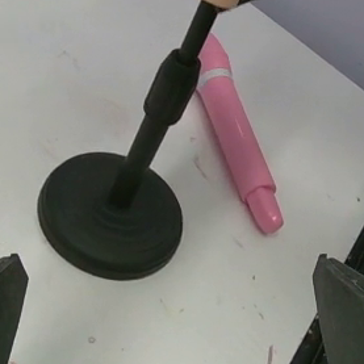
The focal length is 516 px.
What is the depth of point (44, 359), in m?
0.31
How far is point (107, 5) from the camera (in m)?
0.57
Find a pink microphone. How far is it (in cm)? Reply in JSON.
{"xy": [238, 142], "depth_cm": 46.7}
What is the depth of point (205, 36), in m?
0.27
